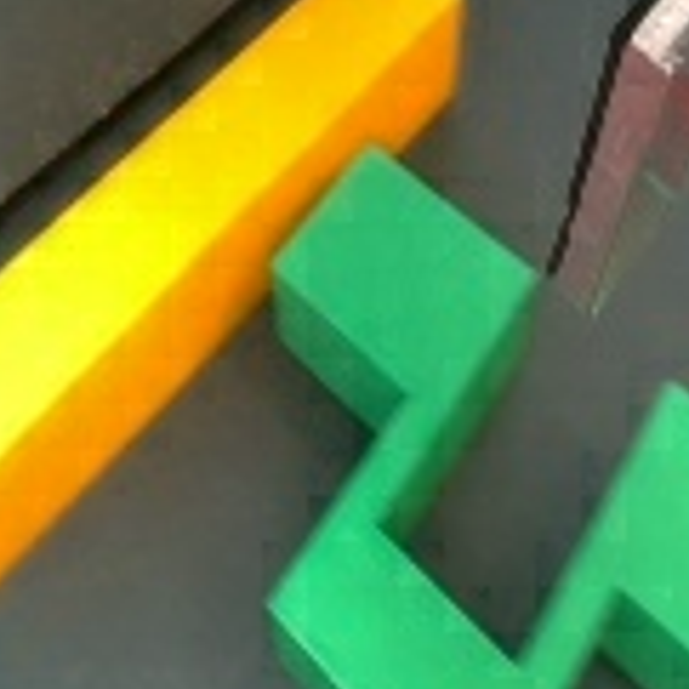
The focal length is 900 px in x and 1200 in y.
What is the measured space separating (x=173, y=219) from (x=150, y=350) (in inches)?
1.11

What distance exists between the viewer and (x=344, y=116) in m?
0.269

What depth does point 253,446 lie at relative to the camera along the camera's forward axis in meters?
0.262

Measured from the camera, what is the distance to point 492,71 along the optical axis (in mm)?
321

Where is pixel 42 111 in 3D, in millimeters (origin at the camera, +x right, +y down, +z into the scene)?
(-102, -59, 296)

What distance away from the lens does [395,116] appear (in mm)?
293

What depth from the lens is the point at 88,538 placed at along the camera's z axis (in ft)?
0.829

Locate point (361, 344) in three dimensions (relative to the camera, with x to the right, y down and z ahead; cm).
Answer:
(0.5, 0.0, 24.0)

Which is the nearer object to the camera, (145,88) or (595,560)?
(595,560)

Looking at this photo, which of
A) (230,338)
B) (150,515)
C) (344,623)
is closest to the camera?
(344,623)

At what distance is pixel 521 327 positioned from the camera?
0.839 feet

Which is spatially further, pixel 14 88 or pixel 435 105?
pixel 435 105

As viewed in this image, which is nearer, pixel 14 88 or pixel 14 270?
pixel 14 270

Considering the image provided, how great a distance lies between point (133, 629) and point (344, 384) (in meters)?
0.076

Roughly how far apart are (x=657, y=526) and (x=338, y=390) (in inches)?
3.66

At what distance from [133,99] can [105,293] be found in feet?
0.323

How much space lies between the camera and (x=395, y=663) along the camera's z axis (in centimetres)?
20.6

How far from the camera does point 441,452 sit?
24.3cm

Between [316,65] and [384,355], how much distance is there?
0.079 metres

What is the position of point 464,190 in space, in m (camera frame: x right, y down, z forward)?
(0.040, -0.039, 0.299)

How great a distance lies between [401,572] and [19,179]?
6.58 inches

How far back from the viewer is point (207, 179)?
0.256 meters

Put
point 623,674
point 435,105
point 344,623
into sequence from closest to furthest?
point 344,623 < point 623,674 < point 435,105
